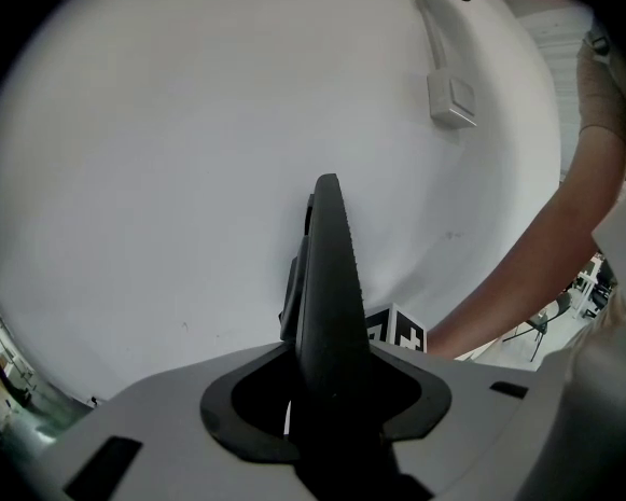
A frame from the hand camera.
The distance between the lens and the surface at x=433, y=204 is 25 cm.
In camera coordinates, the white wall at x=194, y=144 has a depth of 15 cm.
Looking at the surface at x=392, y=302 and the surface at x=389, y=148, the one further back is the surface at x=392, y=302.
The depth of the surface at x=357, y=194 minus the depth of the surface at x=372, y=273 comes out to -6 cm.
